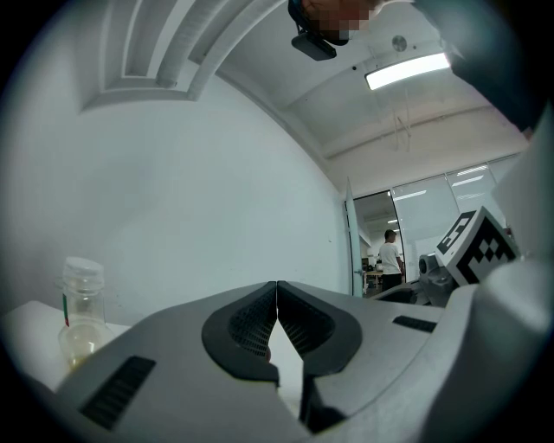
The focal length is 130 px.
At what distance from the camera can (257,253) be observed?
73.4 centimetres

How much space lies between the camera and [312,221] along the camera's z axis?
1.306 meters

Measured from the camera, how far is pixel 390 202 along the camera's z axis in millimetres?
1952

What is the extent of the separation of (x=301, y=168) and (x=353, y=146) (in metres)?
1.933

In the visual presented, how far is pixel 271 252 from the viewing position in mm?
816

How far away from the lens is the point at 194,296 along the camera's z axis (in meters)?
0.443

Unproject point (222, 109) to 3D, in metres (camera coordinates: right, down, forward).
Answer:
(-0.393, -0.801, 0.730)

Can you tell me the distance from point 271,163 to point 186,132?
64.6 centimetres

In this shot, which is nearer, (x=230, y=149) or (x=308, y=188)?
(x=230, y=149)

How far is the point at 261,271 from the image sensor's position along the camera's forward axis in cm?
73.0

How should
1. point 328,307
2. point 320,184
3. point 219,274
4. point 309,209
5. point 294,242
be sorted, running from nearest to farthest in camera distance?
1. point 328,307
2. point 219,274
3. point 294,242
4. point 309,209
5. point 320,184

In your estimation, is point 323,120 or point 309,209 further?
point 323,120

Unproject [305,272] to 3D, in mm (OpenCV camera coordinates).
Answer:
(239, 443, 1041)

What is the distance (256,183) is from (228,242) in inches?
17.06

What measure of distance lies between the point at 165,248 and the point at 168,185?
263 mm

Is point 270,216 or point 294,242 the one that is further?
point 294,242

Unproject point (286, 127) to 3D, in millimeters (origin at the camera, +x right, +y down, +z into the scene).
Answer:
(147, -1460, 1792)

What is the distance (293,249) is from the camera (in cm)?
99.3

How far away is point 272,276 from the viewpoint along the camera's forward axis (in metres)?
0.777

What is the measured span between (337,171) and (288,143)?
1841mm

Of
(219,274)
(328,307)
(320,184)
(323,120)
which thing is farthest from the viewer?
(323,120)

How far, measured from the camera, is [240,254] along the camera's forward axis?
0.651 metres

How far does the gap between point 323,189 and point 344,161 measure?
1.460 meters
